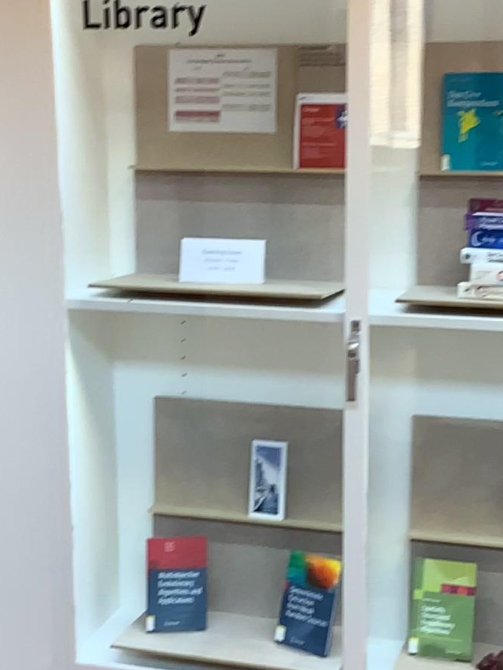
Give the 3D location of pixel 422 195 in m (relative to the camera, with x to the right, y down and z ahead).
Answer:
(0.43, -0.35, 3.00)

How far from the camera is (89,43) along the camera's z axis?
10.3 feet

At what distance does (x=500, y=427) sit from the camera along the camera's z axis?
3075 millimetres

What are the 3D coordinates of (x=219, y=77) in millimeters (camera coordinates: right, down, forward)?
(-84, -667, 3110)

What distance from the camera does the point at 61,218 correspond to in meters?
2.96

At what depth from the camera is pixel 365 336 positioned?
122 inches

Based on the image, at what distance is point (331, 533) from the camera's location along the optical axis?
322 centimetres

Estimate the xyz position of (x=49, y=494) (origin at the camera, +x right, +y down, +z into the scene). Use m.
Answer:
(-0.51, 0.40, 3.06)

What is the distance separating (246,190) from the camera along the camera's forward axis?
313 cm

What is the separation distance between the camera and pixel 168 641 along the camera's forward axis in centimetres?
318

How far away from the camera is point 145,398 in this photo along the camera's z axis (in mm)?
3326

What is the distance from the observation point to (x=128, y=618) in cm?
324
